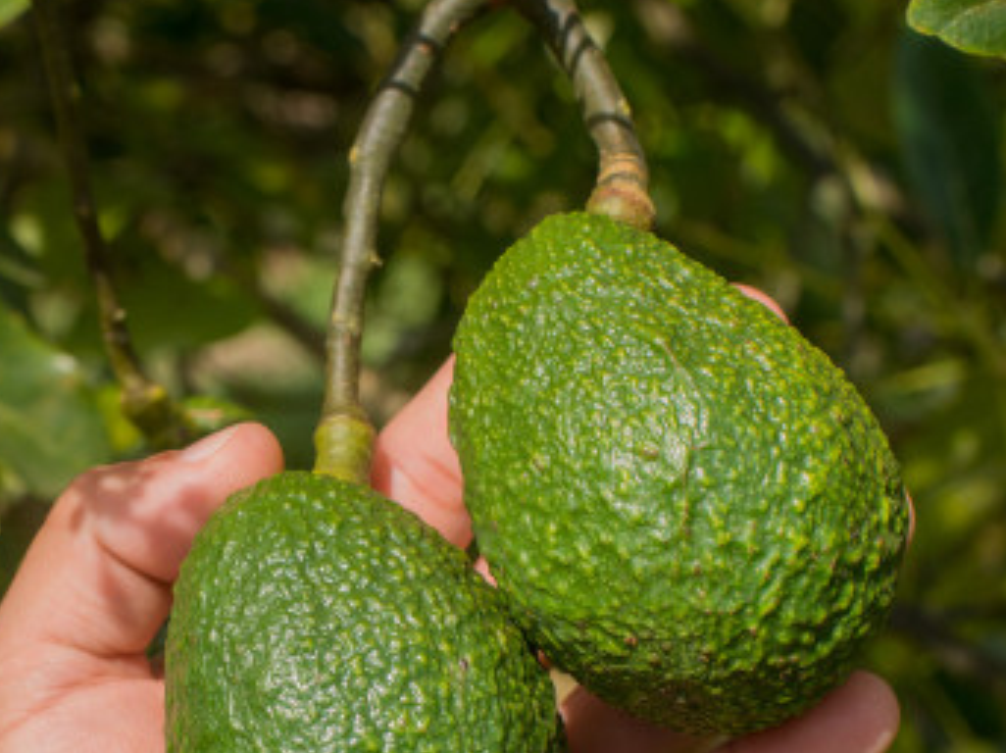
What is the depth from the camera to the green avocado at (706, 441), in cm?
51.2
